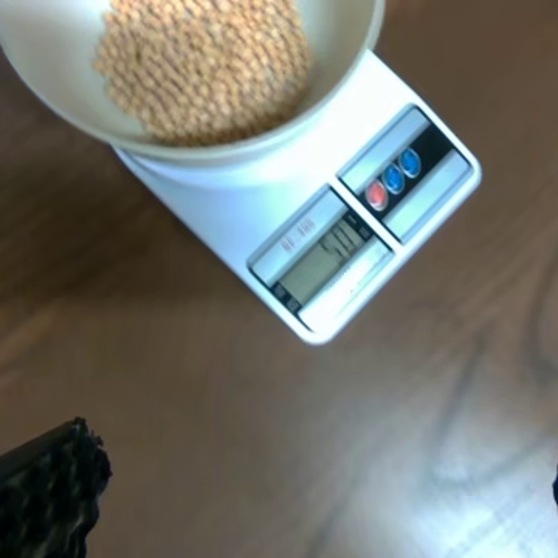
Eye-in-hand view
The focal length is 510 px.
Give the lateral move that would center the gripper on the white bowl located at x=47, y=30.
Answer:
Left 13.6cm
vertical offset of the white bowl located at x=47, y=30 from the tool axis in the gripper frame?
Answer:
Up 7.4cm
